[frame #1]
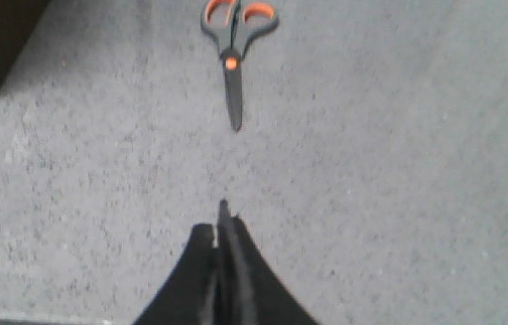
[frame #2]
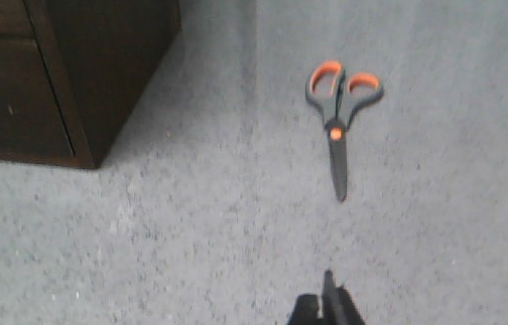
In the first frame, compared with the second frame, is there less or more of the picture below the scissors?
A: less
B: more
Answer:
B
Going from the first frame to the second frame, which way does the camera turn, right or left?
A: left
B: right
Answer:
A
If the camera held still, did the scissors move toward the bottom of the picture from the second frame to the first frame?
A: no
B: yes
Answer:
A
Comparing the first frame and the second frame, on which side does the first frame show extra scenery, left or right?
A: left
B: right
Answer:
B
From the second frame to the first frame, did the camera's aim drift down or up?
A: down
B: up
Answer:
A
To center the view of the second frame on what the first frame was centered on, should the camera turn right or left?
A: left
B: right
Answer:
B
